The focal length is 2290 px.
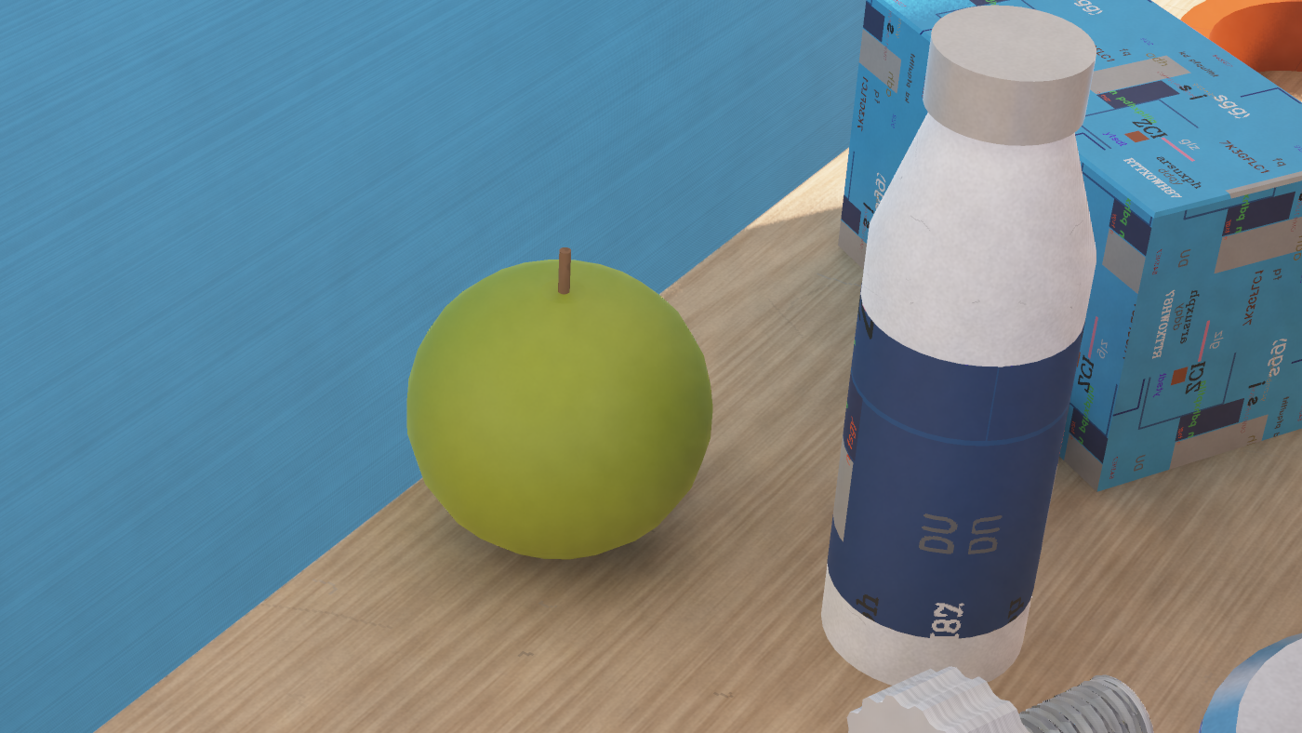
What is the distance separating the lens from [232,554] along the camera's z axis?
106.3 cm

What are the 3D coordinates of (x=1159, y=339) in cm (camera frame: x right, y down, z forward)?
(11.5, -0.6, 51.6)

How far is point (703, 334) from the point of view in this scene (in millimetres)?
583

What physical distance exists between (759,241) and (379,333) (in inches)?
19.92

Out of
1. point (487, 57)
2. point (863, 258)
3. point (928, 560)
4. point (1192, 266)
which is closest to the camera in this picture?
point (928, 560)

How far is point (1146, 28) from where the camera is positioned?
0.566 meters

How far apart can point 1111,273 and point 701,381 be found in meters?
0.097

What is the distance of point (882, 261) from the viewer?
43.2 cm

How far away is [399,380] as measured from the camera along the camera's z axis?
113.1 cm

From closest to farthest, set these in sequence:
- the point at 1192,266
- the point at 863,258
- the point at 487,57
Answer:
the point at 1192,266, the point at 863,258, the point at 487,57

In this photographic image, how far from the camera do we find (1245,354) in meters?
0.534

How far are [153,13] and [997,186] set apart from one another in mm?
543

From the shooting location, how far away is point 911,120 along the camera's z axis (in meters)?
0.571

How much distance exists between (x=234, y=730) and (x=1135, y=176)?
0.227m

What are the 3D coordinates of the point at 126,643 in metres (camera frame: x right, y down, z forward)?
(-0.234, 0.123, 1.018)

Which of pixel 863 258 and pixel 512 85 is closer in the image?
pixel 863 258

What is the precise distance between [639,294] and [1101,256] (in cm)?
10.6

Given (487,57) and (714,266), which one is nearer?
(714,266)

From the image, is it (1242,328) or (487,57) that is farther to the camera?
(487,57)

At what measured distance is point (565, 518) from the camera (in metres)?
0.477

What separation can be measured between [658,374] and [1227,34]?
0.301 metres

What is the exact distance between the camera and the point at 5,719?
3.167 feet

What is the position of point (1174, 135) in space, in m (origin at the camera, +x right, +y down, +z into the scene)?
(0.119, -0.053, 0.522)
